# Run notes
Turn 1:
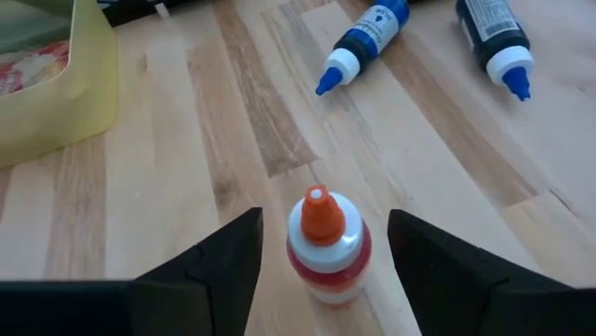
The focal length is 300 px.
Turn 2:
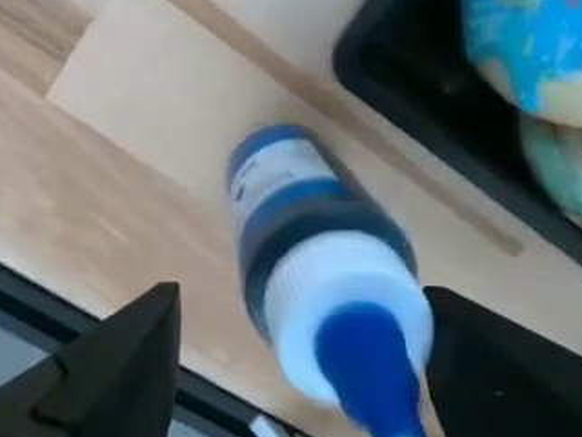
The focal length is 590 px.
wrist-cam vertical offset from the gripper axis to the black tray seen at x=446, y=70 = 0.03 m up
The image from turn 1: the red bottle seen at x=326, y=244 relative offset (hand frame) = 0.00 m left, 0.00 m down, 0.01 m back
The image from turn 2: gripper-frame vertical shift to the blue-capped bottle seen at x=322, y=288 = 0.01 m up
